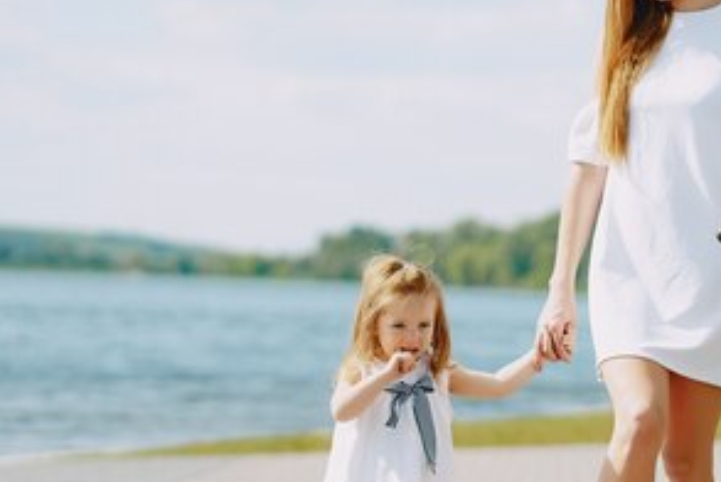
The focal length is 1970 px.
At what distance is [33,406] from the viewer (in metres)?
39.6

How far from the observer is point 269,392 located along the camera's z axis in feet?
159

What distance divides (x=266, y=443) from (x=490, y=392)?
54.5 ft

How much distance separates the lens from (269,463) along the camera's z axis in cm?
1815

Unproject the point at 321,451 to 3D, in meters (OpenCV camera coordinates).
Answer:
(-0.42, 2.23, 20.91)

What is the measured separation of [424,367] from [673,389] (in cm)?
79

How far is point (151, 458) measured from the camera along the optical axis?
19.1 meters

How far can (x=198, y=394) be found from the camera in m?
46.7

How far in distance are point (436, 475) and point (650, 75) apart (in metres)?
1.40

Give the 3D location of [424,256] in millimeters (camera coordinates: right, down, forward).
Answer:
(206, 51, 6348)

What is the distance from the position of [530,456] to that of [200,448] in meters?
5.02

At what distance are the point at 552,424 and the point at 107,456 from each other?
610 cm

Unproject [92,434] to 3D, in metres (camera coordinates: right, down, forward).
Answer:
(-4.31, 3.11, 32.02)

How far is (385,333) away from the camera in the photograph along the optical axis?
6113mm

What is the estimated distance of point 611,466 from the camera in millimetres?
5916

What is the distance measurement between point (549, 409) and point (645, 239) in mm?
31261

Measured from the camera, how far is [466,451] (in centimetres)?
1954

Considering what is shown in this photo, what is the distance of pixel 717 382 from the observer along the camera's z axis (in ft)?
19.2
